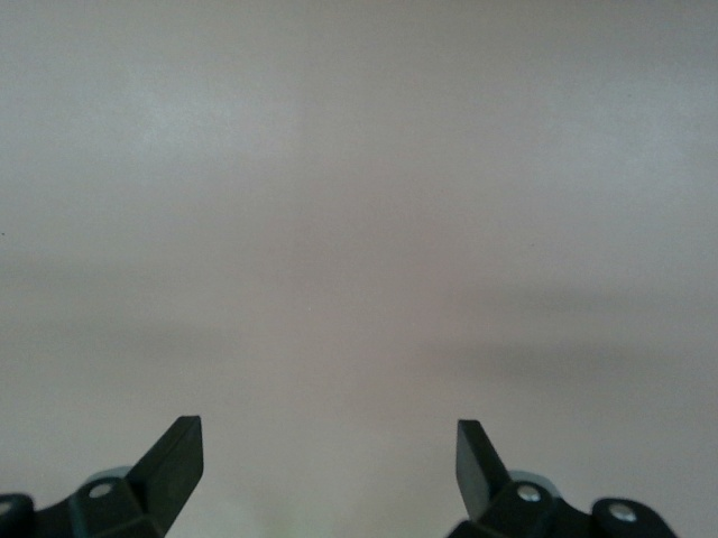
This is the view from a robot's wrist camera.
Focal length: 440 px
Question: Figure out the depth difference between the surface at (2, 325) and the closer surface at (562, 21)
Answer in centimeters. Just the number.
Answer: 10.2

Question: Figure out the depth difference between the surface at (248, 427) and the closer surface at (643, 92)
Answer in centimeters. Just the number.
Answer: 10.4

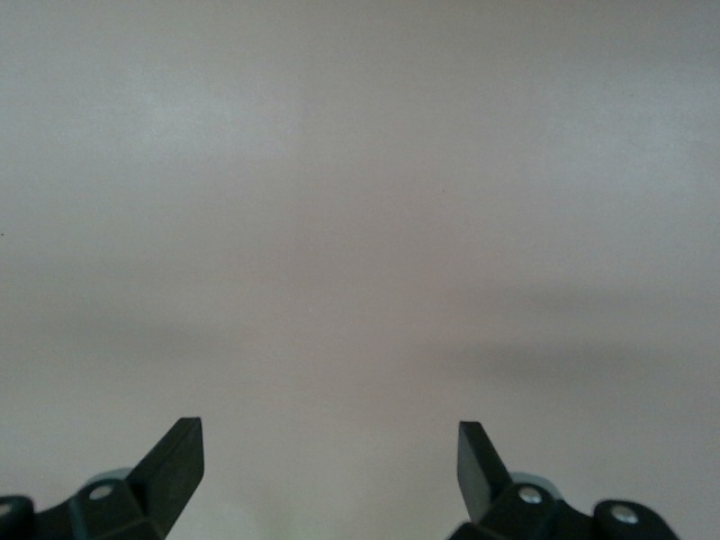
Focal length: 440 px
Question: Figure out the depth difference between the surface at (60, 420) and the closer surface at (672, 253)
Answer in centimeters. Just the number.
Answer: 8.3

